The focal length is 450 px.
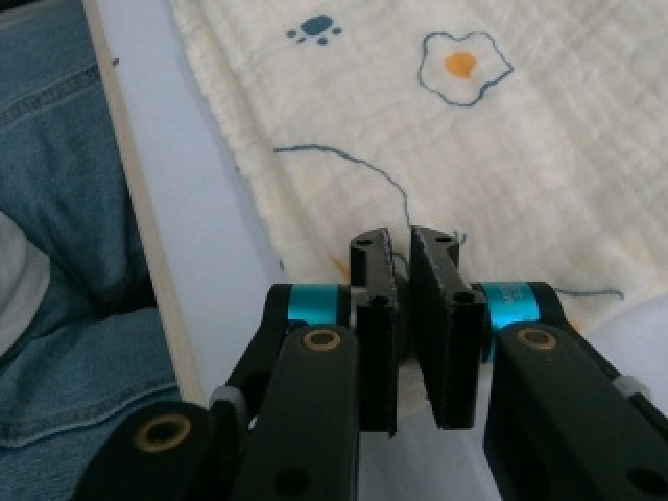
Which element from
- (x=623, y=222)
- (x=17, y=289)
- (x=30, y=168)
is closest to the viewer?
(x=623, y=222)

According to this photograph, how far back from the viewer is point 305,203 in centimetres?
12.9

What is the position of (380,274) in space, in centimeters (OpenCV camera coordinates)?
(0.9, 0.5, 8.8)

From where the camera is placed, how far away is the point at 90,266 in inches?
11.37

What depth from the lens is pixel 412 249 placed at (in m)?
0.10

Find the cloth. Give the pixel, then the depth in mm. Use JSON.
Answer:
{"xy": [537, 134], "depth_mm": 127}

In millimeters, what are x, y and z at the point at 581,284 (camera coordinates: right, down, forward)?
(61, 8, 108)

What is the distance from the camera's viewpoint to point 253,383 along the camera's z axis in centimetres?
7.2

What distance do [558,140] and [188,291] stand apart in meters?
0.11

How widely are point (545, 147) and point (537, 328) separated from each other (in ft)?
0.24

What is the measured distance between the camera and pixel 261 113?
14.2 centimetres

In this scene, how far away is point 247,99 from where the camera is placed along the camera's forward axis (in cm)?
14.5

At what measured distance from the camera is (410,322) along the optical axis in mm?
97

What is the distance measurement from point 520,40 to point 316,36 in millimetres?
66

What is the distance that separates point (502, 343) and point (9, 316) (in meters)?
0.25

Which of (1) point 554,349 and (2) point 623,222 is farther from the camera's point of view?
(2) point 623,222

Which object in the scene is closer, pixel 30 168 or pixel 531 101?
pixel 531 101

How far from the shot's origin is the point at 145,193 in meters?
0.14
